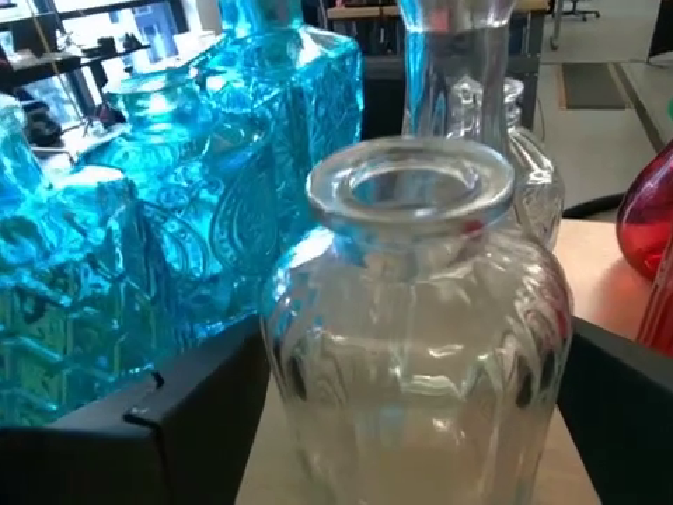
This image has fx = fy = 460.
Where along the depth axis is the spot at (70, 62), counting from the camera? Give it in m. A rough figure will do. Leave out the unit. 2.33
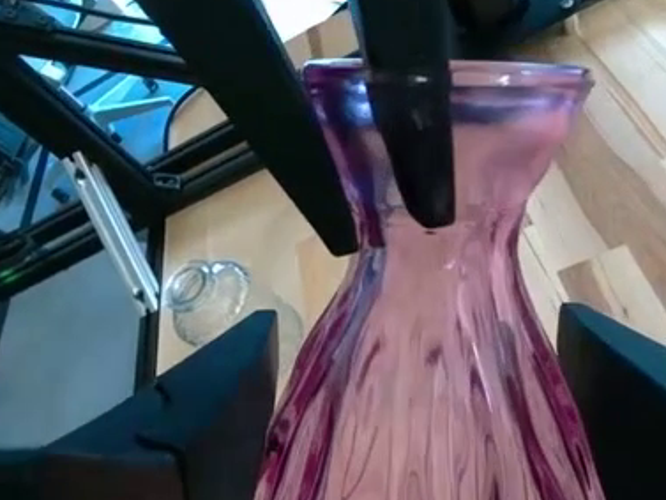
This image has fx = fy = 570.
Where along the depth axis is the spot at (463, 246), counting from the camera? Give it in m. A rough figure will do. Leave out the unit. 0.08
